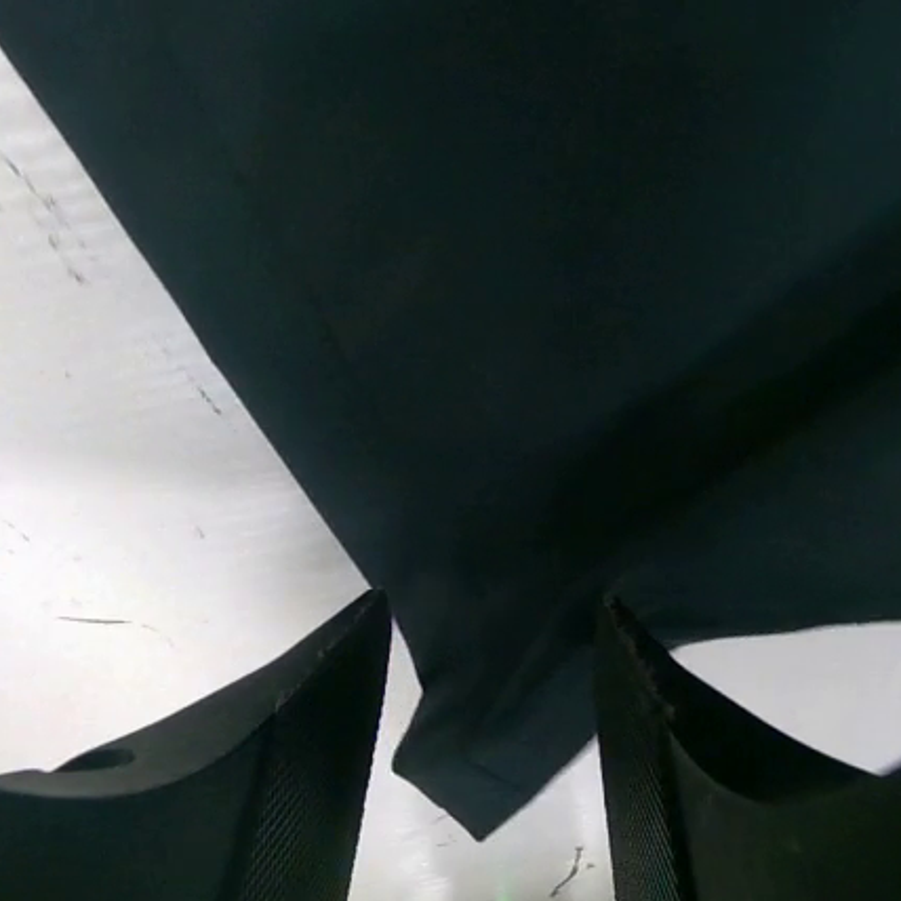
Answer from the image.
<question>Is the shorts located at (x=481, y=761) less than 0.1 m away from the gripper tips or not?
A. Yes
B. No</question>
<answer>A.</answer>
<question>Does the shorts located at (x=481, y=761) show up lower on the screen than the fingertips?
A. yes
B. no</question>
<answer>A.</answer>
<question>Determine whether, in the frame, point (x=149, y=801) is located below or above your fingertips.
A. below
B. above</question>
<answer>A.</answer>
